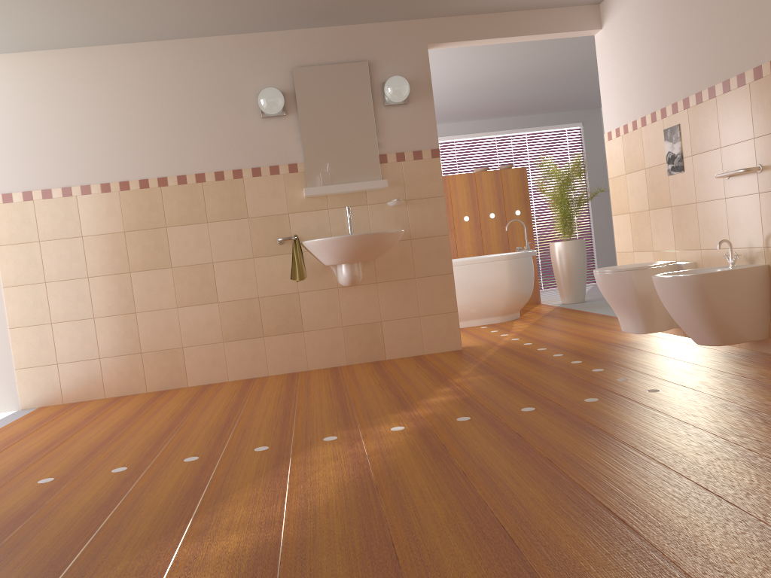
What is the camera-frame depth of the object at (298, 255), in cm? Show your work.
Edge pixels: (296, 235), (296, 281)
Real span parallel to the image plane ≈ 30.3 cm
Apparent span = 281 - 235 = 46 px
Focal length ≈ 670 px
Depth = focal length × real span / apparent span = 670 × 30.3 / 46 = 441.3 cm
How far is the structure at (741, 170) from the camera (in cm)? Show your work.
Edge pixels: (715, 177), (762, 167)
Real span parallel to the image plane ≈ 24.1 cm
Apparent span = √((762 - 715)² + (177 - 167)²) = 48 px
Depth = focal length × real span / apparent span = 670 × 24.1 / 48 = 336.4 cm
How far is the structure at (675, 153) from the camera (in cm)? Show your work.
Edge pixels: (671, 126), (676, 173)
Real span parallel to the image plane ≈ 28.0 cm
Apparent span = √((676 - 671)² + (173 - 126)²) = 47 px
Depth = focal length × real span / apparent span = 670 × 28.0 / 47 = 399.1 cm
